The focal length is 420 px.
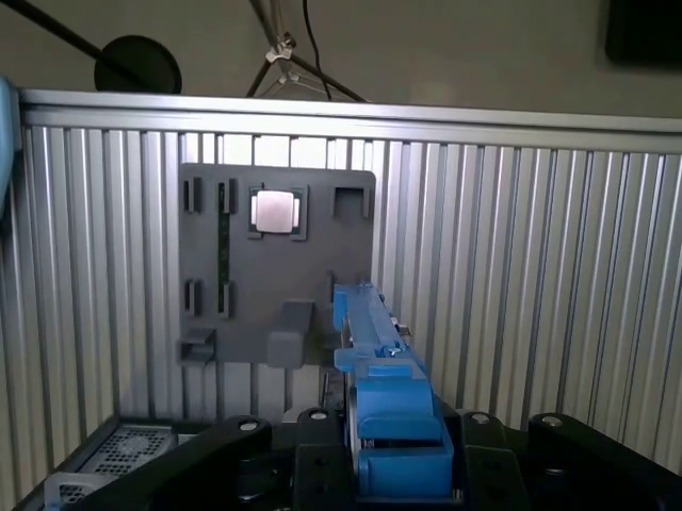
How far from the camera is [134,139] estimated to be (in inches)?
17.58

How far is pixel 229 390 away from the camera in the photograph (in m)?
0.478

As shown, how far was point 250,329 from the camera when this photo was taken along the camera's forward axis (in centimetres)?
46.3

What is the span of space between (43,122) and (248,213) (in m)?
0.238

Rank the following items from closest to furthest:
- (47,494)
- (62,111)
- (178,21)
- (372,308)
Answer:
(372,308)
(47,494)
(62,111)
(178,21)

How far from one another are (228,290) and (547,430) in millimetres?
380

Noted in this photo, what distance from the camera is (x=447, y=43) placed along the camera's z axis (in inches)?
48.69

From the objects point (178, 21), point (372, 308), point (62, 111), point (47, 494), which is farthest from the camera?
point (178, 21)

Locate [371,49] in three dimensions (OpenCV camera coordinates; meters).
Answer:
(0.090, -0.624, 1.234)

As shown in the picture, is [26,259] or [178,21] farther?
[178,21]

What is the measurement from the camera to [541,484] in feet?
0.364

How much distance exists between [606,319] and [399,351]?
0.446 metres

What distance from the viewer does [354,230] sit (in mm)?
454

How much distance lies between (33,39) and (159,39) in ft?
1.219

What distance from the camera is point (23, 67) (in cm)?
124.4

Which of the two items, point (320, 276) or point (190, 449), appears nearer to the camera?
point (190, 449)

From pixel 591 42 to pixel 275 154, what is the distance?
1258 millimetres

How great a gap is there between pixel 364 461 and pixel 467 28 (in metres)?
1.401

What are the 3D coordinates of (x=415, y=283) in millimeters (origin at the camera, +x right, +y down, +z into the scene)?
(83, 25, 472)

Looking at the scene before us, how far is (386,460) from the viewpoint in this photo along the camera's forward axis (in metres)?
0.100

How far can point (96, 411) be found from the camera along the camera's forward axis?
0.475m

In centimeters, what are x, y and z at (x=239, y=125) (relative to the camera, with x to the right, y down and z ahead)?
(-10.8, -14.5, 44.7)

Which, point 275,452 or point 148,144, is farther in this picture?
point 148,144
